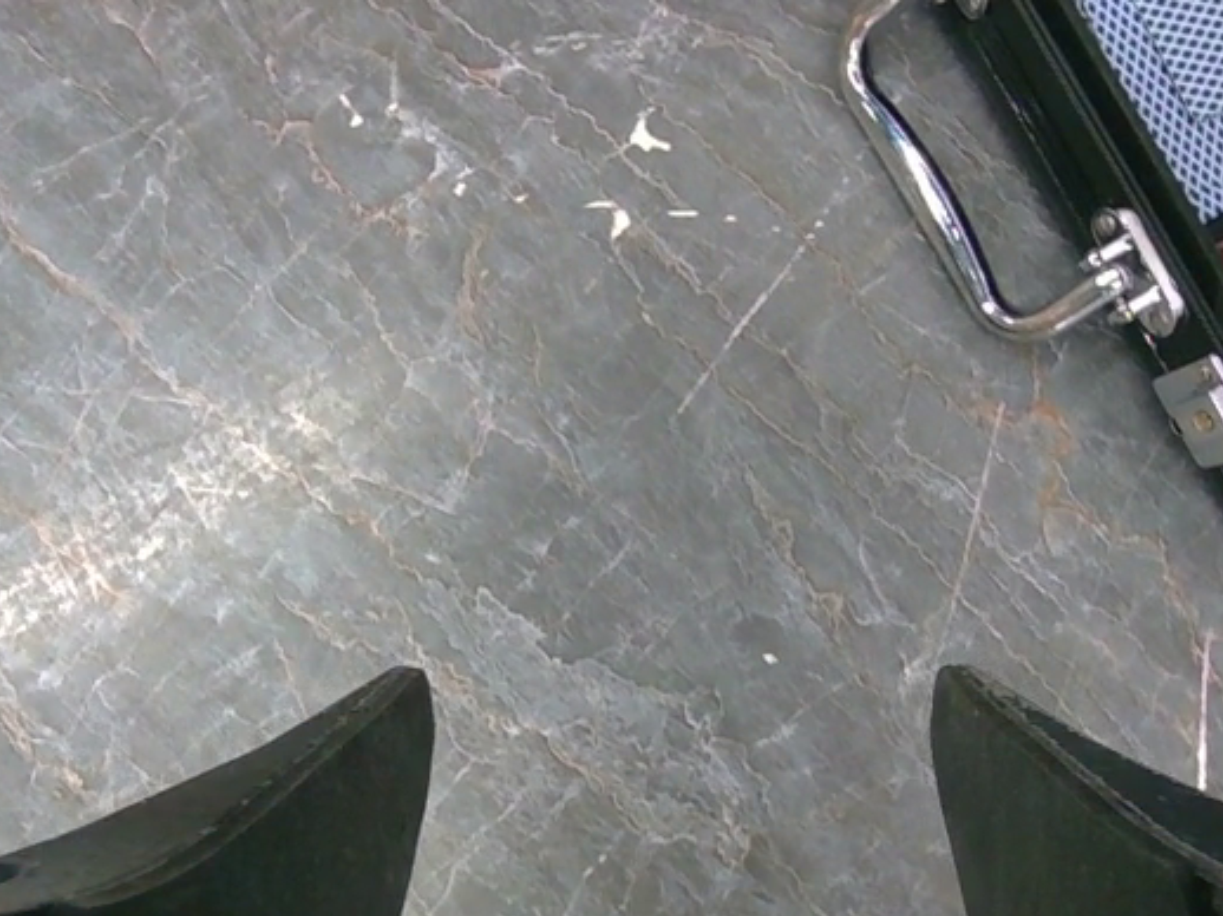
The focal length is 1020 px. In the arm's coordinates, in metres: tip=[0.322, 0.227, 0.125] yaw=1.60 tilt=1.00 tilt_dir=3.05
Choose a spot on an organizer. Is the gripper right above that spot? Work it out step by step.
Organizer: at (1150, 265)
Where the gripper would land: (606, 678)
Gap right in the image ≈ 0.133 m
Gap up in the image ≈ 0.103 m
Image right, in the arm's axes = (cos(yaw), sin(yaw)) = (cos(1.60), sin(1.60)) = (-0.029, 1.000)
Image up, in the arm's axes = (-sin(yaw), cos(yaw)) = (-1.000, -0.029)
Move = gap right × image right + gap up × image up = 0.133 × (-0.029, 1.000) + 0.103 × (-1.000, -0.029) = (-0.107, 0.130) m
Target = tip + move = (0.322, 0.227) + (-0.107, 0.130) = (0.215, 0.357) m
Distance to move = √((-0.107)² + 0.130²) = 0.168 m
Lined up (within 0.02 m)? 0.168 ≥ 0.02, so no
